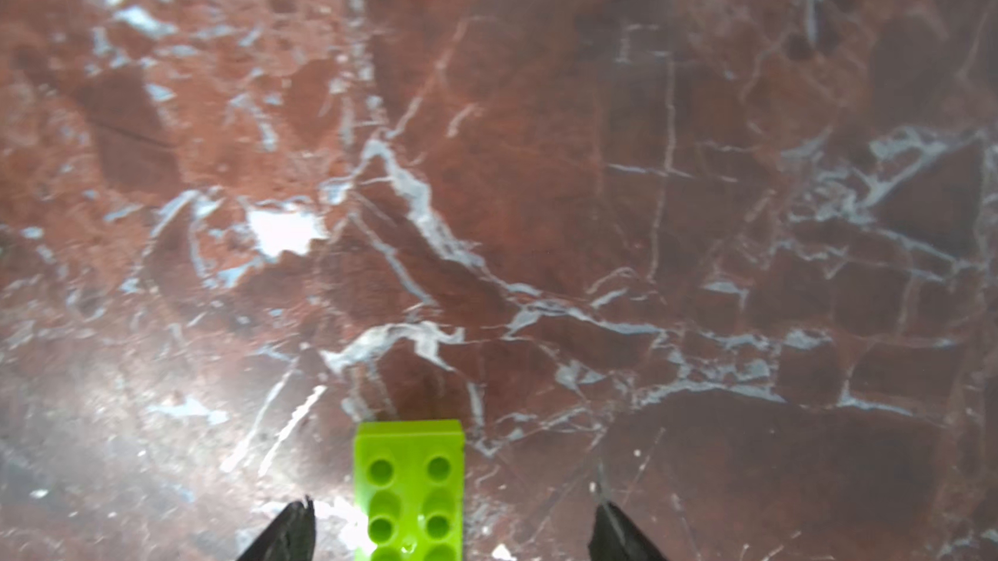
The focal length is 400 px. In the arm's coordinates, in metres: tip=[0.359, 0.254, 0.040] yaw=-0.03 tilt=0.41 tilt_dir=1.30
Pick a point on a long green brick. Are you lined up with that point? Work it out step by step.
Long green brick: at (410, 549)
Spot straight below the gripper: (445, 476)
Error right in the image ~ -0.010 m
Error up in the image ~ -0.021 m
Image right, in the arm's axes = (cos(yaw), sin(yaw)) = (cos(-0.03), sin(-0.03)) = (1.000, -0.030)
Image up, in the arm's axes = (-sin(yaw), cos(yaw)) = (0.030, 1.000)
Move = error right * image right + error up * image up = -0.010 * (1.000, -0.030) + (-0.021) * (0.030, 1.000) = (-0.011, -0.021) m
Target = tip + move = (0.359, 0.254) + (-0.011, -0.021) = (0.348, 0.233) m
Distance to move = sqrt((-0.011)**2 + (-0.021)**2) = 0.024 m
Lined up (within 0.02 m)? 0.024 >= 0.02, so no
